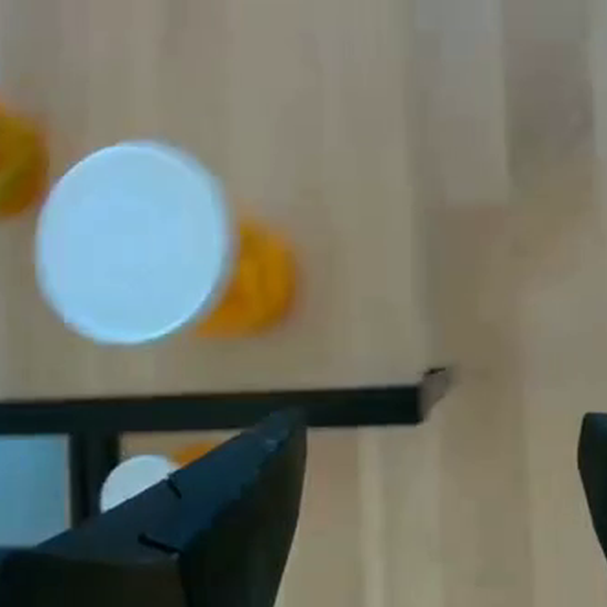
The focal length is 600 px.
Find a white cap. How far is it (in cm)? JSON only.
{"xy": [136, 226], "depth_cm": 14.3}
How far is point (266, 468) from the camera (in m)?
0.08
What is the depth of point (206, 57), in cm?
20.7
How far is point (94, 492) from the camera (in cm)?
33.4
